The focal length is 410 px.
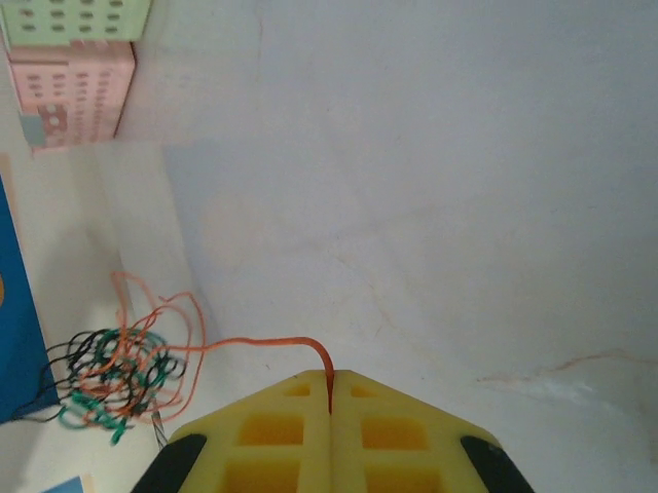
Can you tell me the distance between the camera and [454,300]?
10.8 cm

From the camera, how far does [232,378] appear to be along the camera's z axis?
0.932ft

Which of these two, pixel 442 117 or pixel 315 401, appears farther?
pixel 442 117

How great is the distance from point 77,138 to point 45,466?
0.543 meters

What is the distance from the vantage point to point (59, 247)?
0.665 meters

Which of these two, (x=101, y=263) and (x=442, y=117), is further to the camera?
(x=101, y=263)

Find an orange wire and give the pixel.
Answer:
(268, 342)

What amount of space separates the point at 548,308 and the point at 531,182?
0.090 feet

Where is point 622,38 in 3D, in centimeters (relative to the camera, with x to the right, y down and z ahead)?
(5.0, -3.5, 6.7)

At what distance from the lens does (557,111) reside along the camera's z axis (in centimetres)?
7.7

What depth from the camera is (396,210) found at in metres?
0.119

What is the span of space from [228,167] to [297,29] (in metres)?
0.091

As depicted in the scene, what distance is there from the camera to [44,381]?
63.9 centimetres

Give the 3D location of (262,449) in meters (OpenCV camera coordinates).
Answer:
(-0.010, 0.031, 0.060)

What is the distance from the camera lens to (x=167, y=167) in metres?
0.310

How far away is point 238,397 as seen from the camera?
0.283 m

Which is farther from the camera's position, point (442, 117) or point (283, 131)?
point (283, 131)

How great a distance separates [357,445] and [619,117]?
71 millimetres
